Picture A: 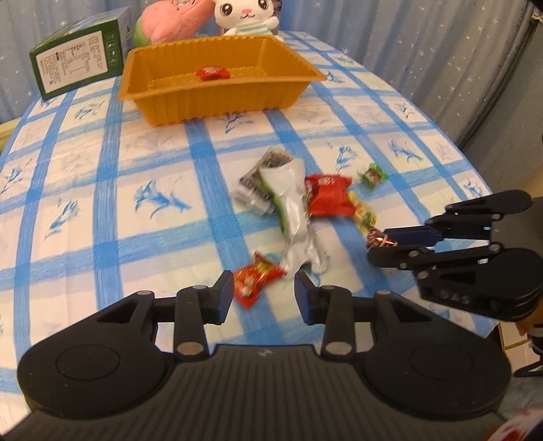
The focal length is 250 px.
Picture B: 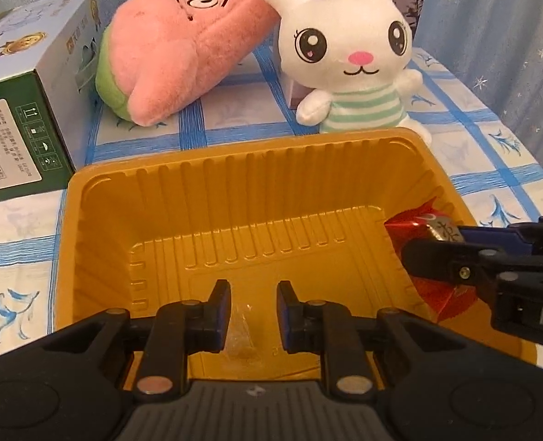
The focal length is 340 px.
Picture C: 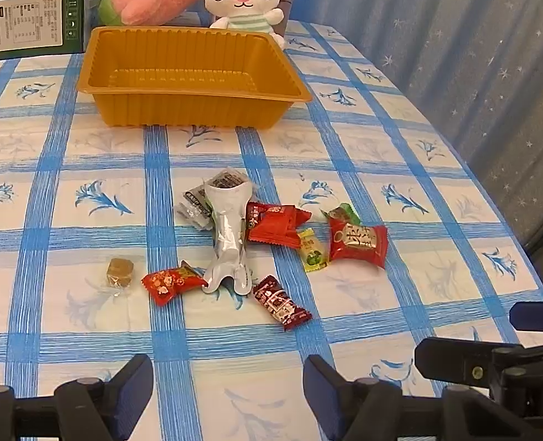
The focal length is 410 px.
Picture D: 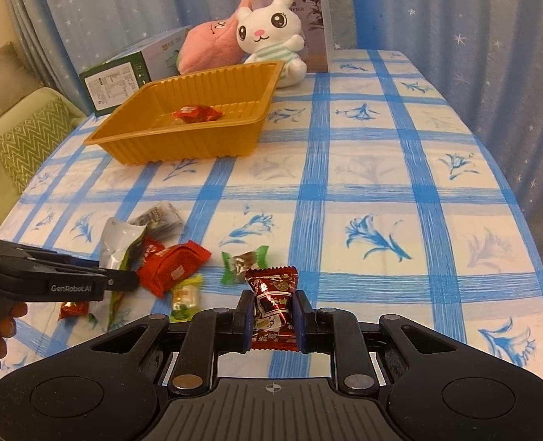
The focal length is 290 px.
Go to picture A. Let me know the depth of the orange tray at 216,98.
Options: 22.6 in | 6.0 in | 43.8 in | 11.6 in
11.6 in
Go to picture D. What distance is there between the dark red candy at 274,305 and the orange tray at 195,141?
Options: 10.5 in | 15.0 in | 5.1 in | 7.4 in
10.5 in
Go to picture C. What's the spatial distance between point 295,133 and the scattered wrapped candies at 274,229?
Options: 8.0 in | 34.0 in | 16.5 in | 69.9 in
8.0 in
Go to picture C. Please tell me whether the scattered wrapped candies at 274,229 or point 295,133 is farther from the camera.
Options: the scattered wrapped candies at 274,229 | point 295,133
point 295,133
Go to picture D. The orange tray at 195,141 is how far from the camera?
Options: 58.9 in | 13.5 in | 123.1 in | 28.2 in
13.5 in
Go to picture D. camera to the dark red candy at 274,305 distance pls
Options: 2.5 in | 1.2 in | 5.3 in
5.3 in
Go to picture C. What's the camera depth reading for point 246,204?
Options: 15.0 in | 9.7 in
15.0 in
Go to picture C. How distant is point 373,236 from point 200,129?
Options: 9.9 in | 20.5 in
9.9 in
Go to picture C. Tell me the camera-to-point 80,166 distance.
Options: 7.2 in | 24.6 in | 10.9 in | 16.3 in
16.3 in
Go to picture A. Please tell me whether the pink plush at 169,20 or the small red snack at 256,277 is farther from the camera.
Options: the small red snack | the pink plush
the pink plush
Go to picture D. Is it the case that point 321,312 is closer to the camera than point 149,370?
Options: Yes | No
No
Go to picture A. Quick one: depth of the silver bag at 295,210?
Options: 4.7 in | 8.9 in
8.9 in
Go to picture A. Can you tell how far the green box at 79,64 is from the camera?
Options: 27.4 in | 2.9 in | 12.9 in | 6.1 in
12.9 in
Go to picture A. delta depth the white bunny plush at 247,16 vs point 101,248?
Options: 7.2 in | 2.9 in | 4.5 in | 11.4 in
7.2 in
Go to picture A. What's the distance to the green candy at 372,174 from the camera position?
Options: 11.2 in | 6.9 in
11.2 in
